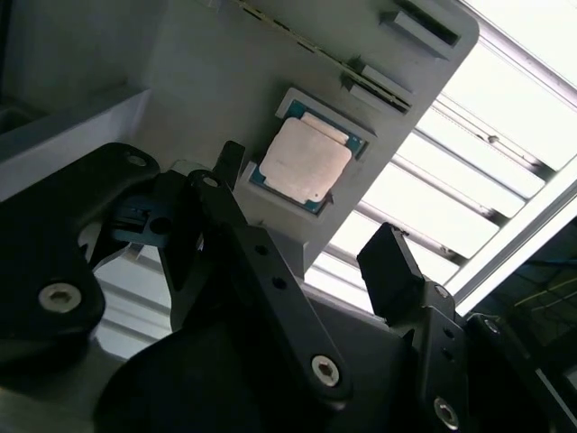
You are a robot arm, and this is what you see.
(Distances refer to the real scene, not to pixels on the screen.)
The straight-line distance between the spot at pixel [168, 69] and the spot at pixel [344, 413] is 19.0 cm.
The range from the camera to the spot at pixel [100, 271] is 27.2 cm.
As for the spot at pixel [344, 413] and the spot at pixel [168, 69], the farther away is the spot at pixel [168, 69].
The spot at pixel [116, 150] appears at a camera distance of 10.1 cm.
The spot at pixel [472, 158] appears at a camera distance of 22.3 cm.
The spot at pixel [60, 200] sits 7.5 cm from the camera.
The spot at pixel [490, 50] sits 19.2 cm from the camera.
